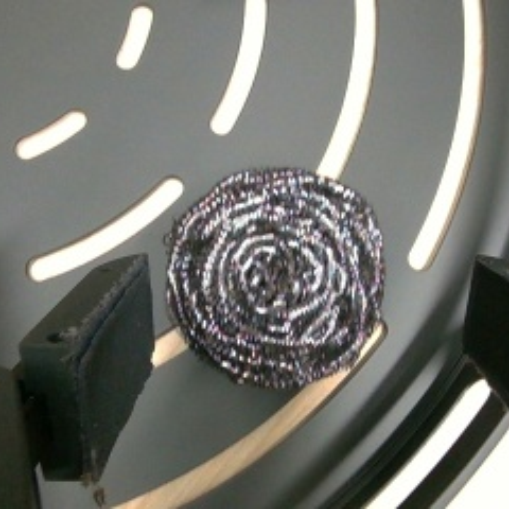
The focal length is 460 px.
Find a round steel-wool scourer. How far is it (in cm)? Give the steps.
Position in the image: (276, 276)
Opposite edges: (274, 168), (274, 387)
Span in pixels = 387 - 168 = 219 px
Physical span ≈ 5.5 cm
Distance from the camera = focal length * physical span / span in pixels = 460 * 5.5 / 219 = 11.6 cm
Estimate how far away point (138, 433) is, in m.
0.141
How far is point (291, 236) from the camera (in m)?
0.112
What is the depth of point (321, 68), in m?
0.165
